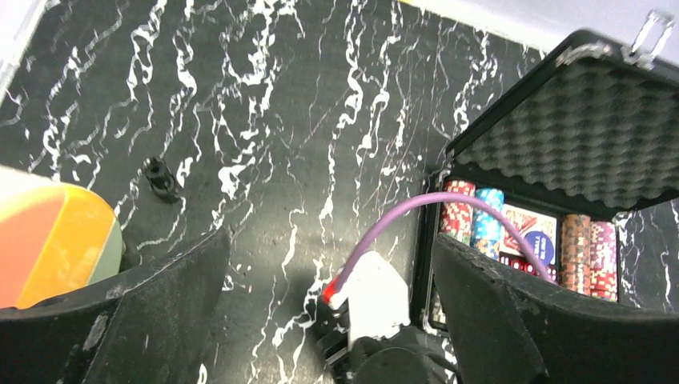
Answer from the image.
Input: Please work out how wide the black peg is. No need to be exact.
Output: 30 millimeters
